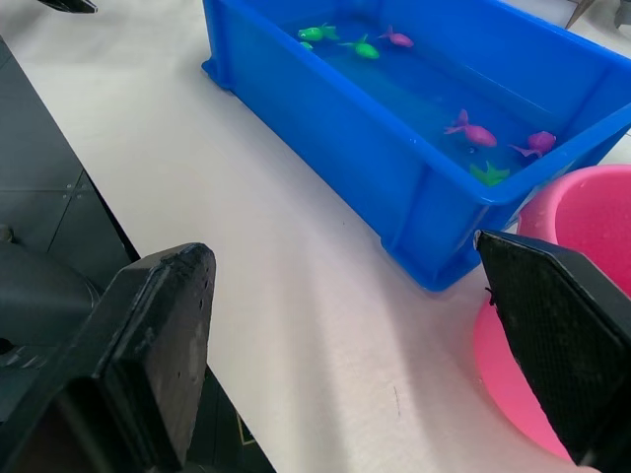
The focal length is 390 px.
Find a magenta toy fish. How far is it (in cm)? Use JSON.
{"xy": [542, 142], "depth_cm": 28.7}
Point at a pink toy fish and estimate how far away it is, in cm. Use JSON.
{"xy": [478, 135], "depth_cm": 29.3}
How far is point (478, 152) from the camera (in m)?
0.288
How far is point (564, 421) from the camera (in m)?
0.067
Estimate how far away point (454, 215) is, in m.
0.188
